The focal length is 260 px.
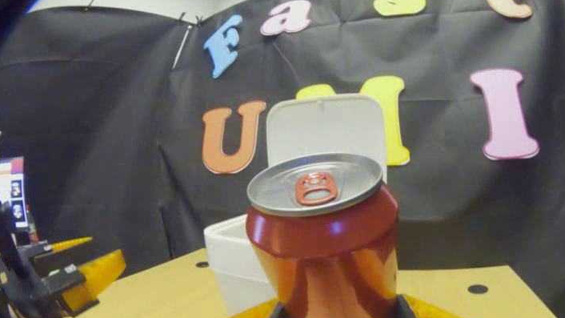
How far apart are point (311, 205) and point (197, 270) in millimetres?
851

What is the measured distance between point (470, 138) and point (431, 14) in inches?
20.04

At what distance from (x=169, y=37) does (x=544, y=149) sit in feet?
5.520

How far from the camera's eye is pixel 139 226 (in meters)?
1.011

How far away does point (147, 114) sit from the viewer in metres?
1.092

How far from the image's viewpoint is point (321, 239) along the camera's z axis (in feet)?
0.247

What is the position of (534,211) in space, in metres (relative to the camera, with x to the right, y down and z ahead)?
(0.651, 0.136, 0.407)

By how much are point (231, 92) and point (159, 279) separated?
0.832 m

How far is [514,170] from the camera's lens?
1.477ft

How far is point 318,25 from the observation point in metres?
0.848

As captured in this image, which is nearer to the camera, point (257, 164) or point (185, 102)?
point (257, 164)

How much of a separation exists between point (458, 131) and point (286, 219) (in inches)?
26.15

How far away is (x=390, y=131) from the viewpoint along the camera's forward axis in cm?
66.5

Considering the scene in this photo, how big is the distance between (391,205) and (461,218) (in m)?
0.637

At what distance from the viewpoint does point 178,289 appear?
24.10 inches

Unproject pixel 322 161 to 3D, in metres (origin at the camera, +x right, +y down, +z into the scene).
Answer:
(0.017, 0.001, 0.108)

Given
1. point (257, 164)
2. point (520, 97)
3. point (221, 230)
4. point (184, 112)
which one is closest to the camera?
point (221, 230)

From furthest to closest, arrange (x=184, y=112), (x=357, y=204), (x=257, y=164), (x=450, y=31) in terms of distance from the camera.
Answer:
1. (x=184, y=112)
2. (x=257, y=164)
3. (x=450, y=31)
4. (x=357, y=204)

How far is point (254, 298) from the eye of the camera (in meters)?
0.222

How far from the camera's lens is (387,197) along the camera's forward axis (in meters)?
0.084

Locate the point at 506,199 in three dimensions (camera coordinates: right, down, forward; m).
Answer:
(0.572, 0.102, 0.462)

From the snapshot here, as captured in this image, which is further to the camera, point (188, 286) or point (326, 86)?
point (326, 86)

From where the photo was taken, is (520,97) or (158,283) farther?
(158,283)
